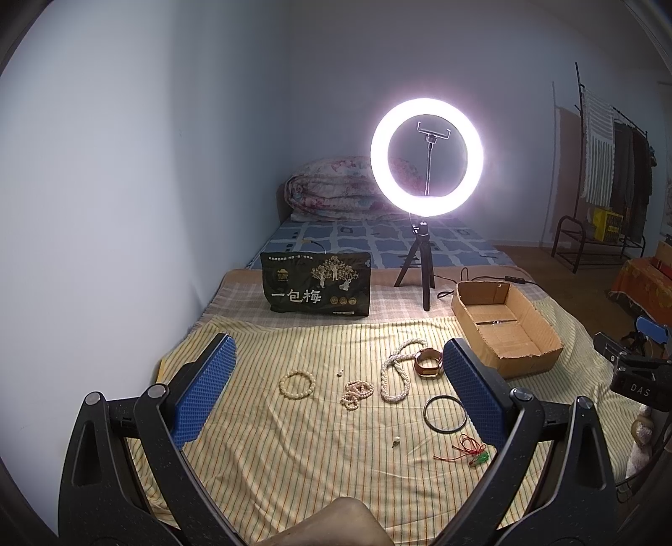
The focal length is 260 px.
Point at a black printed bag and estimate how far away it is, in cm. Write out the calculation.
Position in the image: (316, 290)
Endpoints: (262, 283), (369, 284)
Apparent size = sqrt((369 - 262)^2 + (284 - 283)^2) = 107 px
Actual size: about 23.5 cm
Distance from the camera = focal length * actual size / apparent size = 260 * 23.5 / 107 = 57.1 cm
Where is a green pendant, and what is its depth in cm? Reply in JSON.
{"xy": [471, 450], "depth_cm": 25.3}
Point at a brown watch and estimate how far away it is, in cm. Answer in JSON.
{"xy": [429, 362], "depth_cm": 42.8}
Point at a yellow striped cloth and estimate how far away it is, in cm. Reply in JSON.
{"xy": [294, 454], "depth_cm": 27.6}
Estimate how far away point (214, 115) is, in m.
0.583
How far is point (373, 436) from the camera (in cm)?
30.3
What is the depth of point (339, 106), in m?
1.502
